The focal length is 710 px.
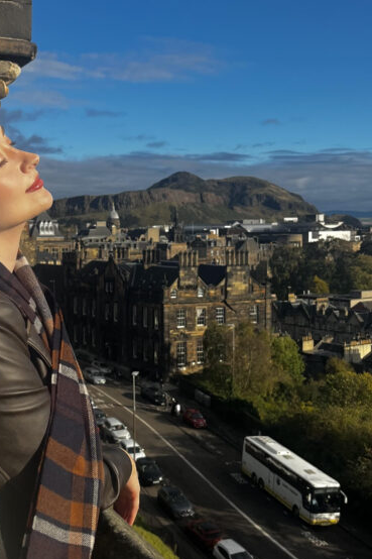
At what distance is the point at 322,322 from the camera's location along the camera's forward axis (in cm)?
6335

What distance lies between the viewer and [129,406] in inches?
1601

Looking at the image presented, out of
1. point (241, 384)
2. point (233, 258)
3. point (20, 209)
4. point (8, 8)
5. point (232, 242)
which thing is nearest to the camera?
point (20, 209)

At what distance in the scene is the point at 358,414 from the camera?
32042mm

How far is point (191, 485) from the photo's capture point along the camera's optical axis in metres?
28.8

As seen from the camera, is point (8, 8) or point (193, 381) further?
point (193, 381)

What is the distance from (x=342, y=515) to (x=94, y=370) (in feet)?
79.8

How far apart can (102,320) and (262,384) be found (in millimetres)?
16504

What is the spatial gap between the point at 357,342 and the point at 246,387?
49.8ft

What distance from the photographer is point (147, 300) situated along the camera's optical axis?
47.1m

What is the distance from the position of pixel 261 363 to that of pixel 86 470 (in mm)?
38886

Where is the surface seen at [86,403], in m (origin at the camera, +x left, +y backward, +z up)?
(0.28, -2.00, -0.35)

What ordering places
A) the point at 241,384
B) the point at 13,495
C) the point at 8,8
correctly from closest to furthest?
the point at 13,495
the point at 8,8
the point at 241,384

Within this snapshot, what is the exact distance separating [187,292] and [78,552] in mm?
44196

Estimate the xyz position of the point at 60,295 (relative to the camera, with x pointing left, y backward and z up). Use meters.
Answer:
(10.00, -56.77, -1.25)

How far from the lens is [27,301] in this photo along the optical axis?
215cm

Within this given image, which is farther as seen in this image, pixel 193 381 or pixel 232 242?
pixel 232 242

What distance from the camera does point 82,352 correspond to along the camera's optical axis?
54785 mm

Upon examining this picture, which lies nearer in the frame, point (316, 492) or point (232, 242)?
point (316, 492)

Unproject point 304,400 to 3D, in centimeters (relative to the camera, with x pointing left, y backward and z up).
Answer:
(-636, -3828, -645)

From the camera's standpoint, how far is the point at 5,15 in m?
4.54

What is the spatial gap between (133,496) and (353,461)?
27811mm

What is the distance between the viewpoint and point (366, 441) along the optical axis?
29.7m
